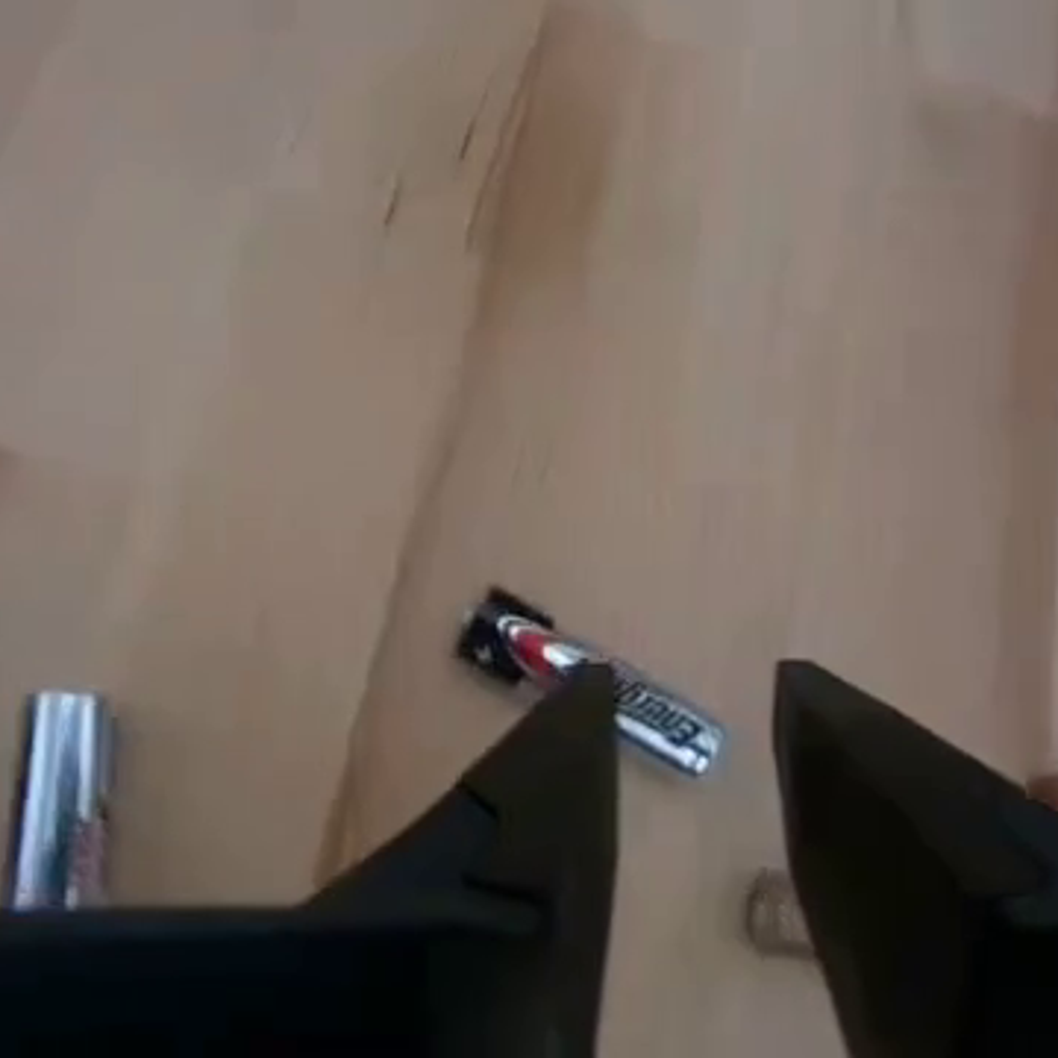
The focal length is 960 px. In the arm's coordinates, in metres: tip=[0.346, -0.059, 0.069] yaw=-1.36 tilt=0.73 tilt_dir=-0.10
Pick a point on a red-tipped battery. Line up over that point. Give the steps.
Red-tipped battery: pixel (515, 645)
Where the gripper would land: (563, 767)
Error right in the image ≈ -0.011 m
Error up in the image ≈ 0.020 m
Image right, in the arm's axes = (cos(yaw), sin(yaw)) = (cos(-1.36), sin(-1.36)) = (0.209, -0.978)
Image up, in the arm's axes = (-sin(yaw), cos(yaw)) = (0.978, 0.209)
Move = error right × image right + error up × image up = -0.011 × (0.209, -0.978) + 0.020 × (0.978, 0.209) = (0.017, 0.015) m
Target = tip + move = (0.346, -0.059) + (0.017, 0.015) = (0.363, -0.044) m
Distance to move = √(0.017² + 0.015²) = 0.023 m
Lined up before moving (within 0.02 m)? 0.023 ≥ 0.02, so no
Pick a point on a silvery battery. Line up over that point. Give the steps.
Silvery battery: pixel (57, 853)
Where the gripper would land: (563, 767)
Error right in the image ≈ -0.078 m
Error up in the image ≈ -0.016 m
Image right, in the arm's axes = (cos(yaw), sin(yaw)) = (cos(-1.36), sin(-1.36)) = (0.209, -0.978)
Image up, in the arm's axes = (-sin(yaw), cos(yaw)) = (0.978, 0.209)
Move = error right × image right + error up × image up = -0.078 × (0.209, -0.978) + (-0.016) × (0.978, 0.209) = (-0.032, 0.073) m
Target = tip + move = (0.346, -0.059) + (-0.032, 0.073) = (0.314, 0.014) m
Distance to move = √((-0.032)² + 0.073²) = 0.080 m
Lined up before moving (within 0.02 m)? 0.080 ≥ 0.02, so no
